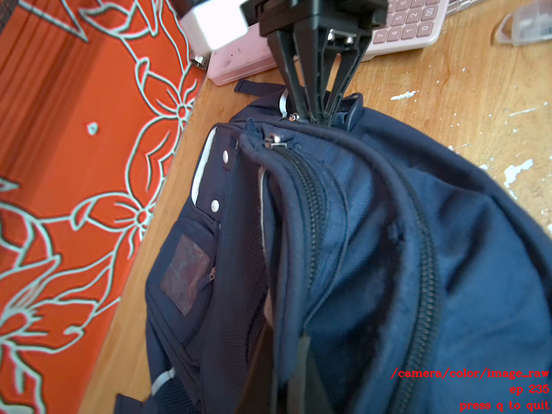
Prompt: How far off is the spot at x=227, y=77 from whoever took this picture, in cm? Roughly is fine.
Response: approximately 45 centimetres

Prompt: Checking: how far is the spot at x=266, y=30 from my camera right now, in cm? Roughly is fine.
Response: approximately 19 centimetres

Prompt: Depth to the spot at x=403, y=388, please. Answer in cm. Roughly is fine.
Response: approximately 8 centimetres

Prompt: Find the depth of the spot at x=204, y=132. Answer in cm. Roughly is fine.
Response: approximately 47 centimetres

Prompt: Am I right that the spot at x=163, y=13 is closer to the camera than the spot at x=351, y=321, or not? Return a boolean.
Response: false

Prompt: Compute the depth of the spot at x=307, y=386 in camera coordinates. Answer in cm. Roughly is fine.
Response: approximately 6 centimetres

